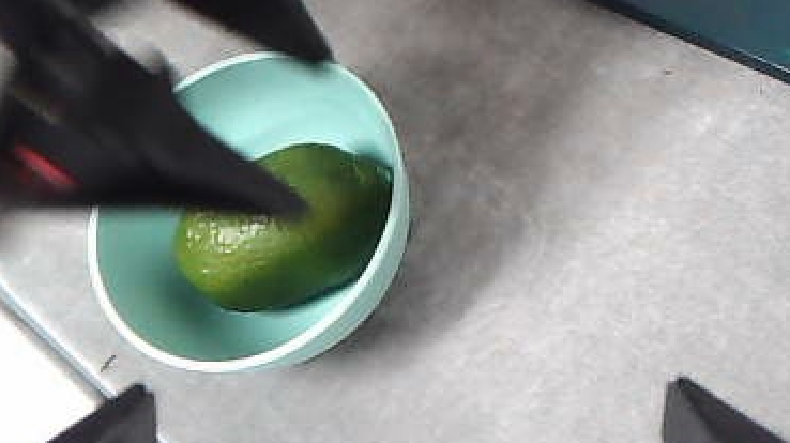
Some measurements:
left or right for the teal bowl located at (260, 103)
Left
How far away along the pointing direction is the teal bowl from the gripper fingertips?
259 mm
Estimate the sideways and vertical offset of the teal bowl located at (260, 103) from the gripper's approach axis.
59 mm to the left, 36 mm down
